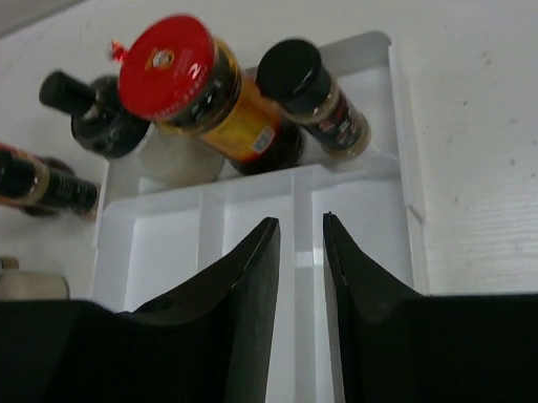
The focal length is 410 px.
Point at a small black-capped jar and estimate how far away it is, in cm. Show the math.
Position in the image: (295, 79)
Opposite edges: (289, 119), (338, 85)
Size in the image = sqrt((338 - 289)^2 + (119 - 85)^2) = 60 px
Physical size ≈ 3.7 cm
Distance from the camera = focal length * physical size / size in the image = 410 * 3.7 / 60 = 25.3 cm
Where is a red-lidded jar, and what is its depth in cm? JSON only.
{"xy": [183, 81], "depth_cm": 22.2}
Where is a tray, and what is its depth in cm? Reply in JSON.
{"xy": [159, 236], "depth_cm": 36.8}
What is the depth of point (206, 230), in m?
0.326
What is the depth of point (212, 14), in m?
0.444
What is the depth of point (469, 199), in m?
0.276
